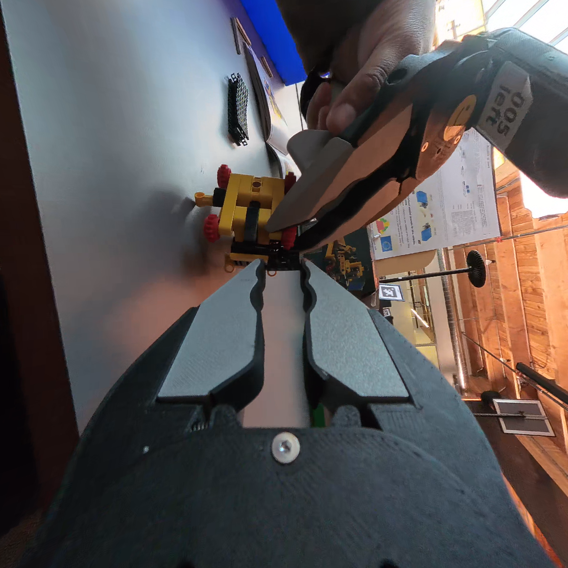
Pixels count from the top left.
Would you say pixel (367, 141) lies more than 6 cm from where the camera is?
yes
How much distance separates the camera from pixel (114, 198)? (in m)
0.119 m
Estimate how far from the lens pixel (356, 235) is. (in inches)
16.1 in
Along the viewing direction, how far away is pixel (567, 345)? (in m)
3.457 m
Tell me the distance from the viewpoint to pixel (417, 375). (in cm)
6.9 cm
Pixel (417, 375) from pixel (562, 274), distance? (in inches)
202.7 in
